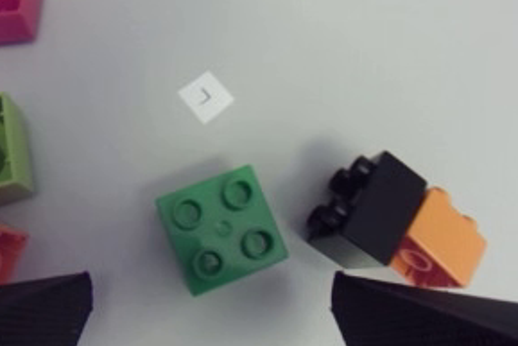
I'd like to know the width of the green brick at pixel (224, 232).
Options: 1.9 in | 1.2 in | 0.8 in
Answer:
1.2 in
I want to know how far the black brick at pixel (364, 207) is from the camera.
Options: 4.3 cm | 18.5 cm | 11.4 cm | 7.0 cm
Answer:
11.4 cm
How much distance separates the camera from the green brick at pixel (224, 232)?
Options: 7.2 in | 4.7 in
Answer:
4.7 in
